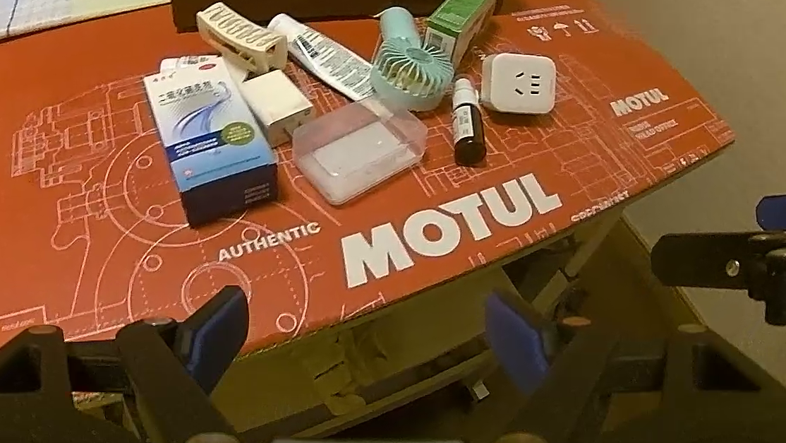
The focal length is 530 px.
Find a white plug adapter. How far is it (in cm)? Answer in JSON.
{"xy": [520, 83], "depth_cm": 41.4}
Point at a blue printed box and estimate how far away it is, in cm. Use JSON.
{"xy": [222, 160], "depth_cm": 31.8}
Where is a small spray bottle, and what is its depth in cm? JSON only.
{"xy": [469, 138], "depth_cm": 37.9}
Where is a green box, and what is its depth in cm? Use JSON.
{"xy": [457, 23], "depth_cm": 42.2}
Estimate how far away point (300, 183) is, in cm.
36.5
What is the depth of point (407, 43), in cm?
42.0
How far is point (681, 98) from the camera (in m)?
0.49
